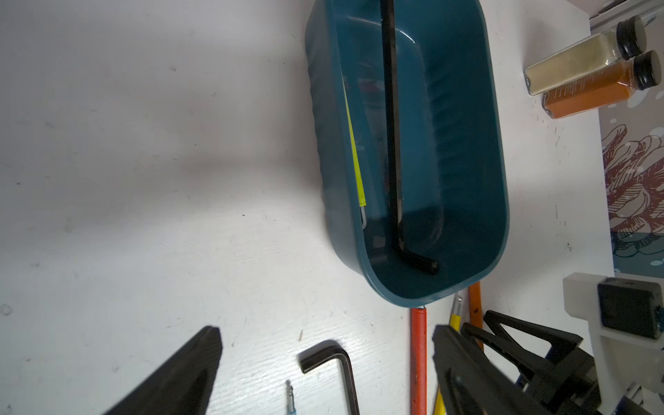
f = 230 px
Prompt: Point to a black hex key, then give the depth in centimeters. Don't guess: give "None" if it isn't shown.
Response: (394, 143), 21.2 centimetres

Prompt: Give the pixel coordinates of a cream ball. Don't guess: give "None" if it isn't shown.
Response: None

